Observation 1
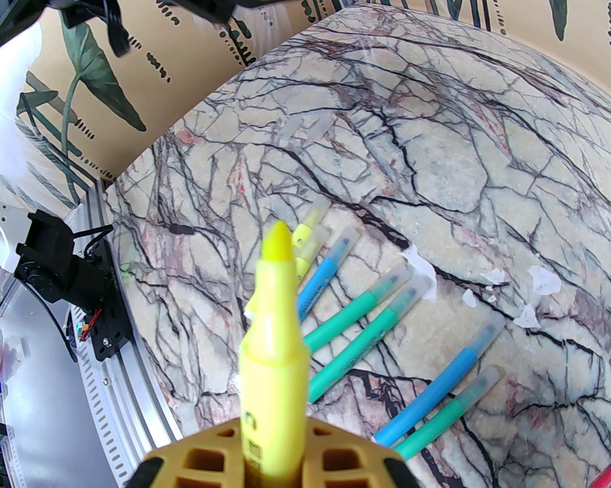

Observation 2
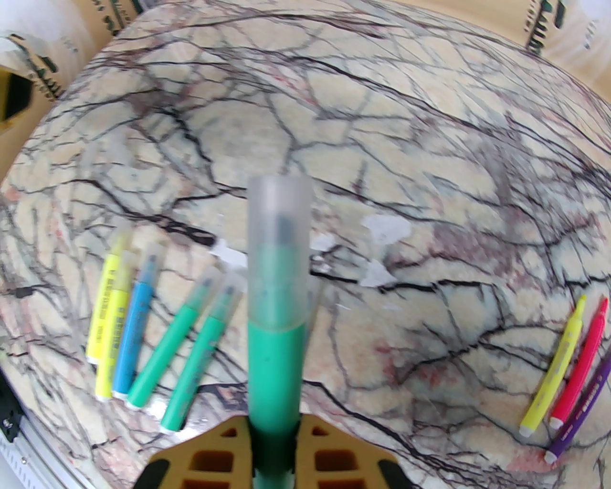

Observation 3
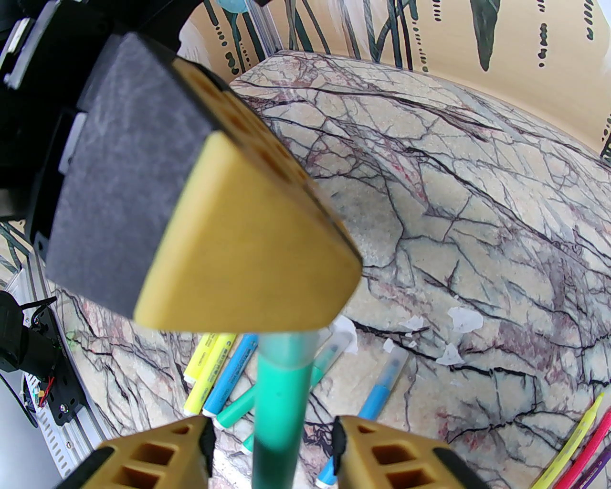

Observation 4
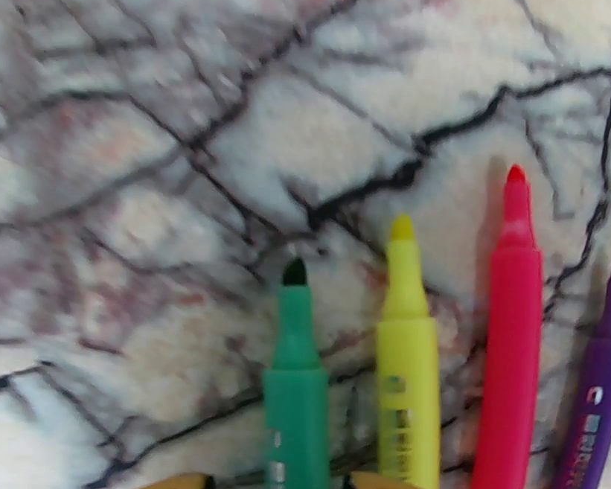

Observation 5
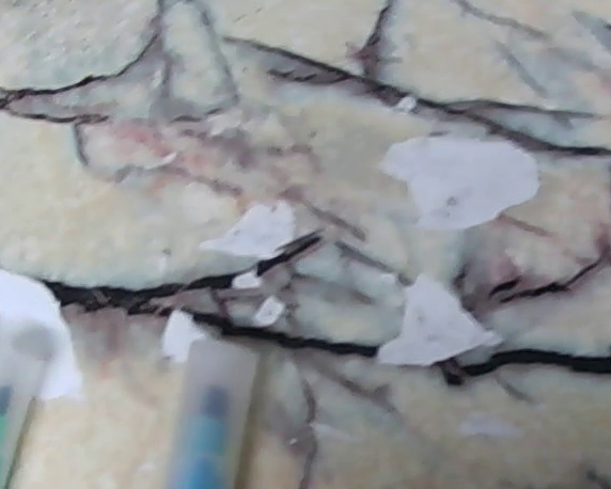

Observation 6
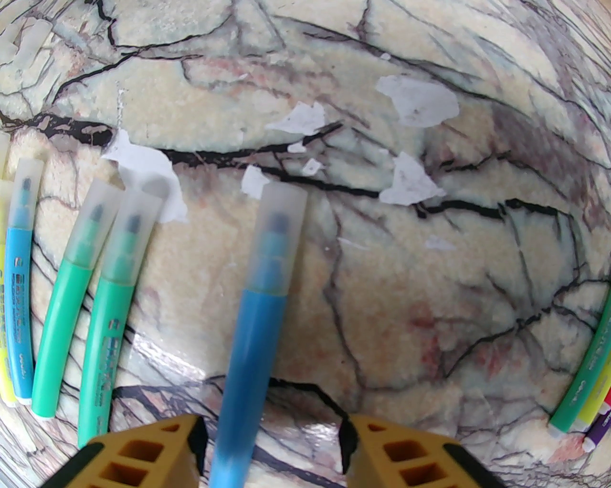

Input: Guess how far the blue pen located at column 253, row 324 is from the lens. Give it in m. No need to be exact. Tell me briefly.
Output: That's 0.10m.
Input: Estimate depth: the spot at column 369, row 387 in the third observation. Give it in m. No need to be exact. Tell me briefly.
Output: Estimated at 0.24m.
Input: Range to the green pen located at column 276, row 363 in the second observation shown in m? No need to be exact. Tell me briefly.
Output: 0.07m, roughly.
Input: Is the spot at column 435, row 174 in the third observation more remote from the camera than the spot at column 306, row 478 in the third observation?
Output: Yes.
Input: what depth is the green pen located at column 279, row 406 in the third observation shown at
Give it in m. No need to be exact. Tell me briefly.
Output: 0.08m or so.
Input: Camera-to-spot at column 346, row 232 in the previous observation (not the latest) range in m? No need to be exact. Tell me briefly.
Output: Depth: 0.17m.
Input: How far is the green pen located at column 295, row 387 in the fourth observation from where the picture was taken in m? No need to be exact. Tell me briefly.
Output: Somewhere near 0.11m.
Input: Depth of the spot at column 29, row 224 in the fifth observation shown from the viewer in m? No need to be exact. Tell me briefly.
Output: Its depth is about 0.18m.
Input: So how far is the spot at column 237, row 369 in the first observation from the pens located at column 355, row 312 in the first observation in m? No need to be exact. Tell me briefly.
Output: Just about 0.12m.
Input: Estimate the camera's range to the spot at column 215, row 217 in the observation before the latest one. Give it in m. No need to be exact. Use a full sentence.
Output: The camera is 0.17m from the spot at column 215, row 217 in the observation before the latest one.
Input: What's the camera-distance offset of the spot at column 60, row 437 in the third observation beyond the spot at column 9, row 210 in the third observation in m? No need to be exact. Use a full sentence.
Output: The spot at column 60, row 437 in the third observation is 0.22m farther back.
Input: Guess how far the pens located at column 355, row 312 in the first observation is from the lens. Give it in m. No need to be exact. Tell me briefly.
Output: The depth is 0.24m.
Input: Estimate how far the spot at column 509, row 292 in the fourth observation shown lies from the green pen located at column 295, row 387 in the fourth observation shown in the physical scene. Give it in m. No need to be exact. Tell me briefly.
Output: It's about 0.06m.
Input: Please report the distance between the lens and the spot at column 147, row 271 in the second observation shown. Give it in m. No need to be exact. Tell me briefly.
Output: 0.25m from the camera.
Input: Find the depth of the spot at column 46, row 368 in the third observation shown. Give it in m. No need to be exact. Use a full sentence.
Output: The spot at column 46, row 368 in the third observation shown sits about 0.32m away.
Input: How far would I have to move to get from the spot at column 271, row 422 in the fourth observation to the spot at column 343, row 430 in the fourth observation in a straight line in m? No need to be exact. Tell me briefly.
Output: The distance is about 0.02m.
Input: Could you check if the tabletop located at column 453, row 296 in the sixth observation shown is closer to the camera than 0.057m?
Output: No.
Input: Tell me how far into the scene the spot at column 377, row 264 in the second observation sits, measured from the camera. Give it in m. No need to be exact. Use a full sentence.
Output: The camera is 0.22m from the spot at column 377, row 264 in the second observation.
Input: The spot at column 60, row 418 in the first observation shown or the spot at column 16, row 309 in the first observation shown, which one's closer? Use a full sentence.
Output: That would be the spot at column 60, row 418 in the first observation shown.
